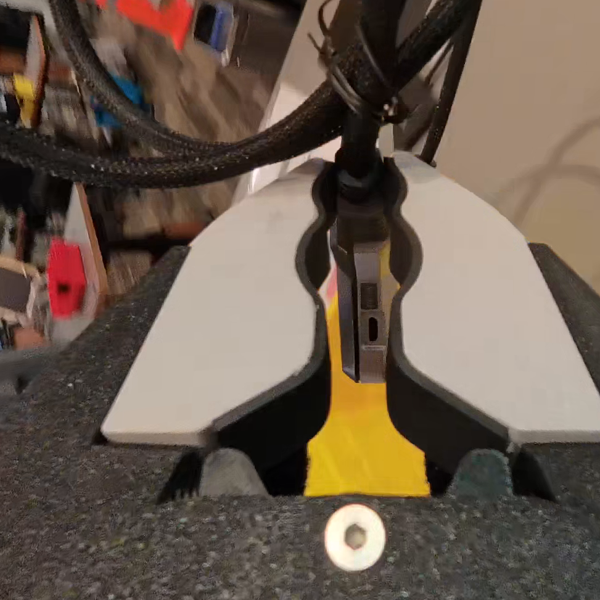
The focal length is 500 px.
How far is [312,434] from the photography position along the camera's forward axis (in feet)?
0.276

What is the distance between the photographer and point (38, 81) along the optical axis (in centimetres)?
349.8

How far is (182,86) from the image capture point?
3192 mm

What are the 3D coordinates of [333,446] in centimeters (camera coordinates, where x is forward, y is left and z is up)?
(41.3, -2.9, -10.6)

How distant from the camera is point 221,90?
2723 millimetres

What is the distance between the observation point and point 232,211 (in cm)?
10.5

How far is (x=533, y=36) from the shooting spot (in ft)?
0.986

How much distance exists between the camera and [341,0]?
0.465m

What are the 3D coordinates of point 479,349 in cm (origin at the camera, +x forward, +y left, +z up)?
(7.4, -2.7, -0.7)

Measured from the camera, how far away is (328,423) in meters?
0.424

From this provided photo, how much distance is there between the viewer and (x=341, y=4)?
46.6 cm

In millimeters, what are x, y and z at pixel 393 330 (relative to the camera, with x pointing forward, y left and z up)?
(78, -15, -4)
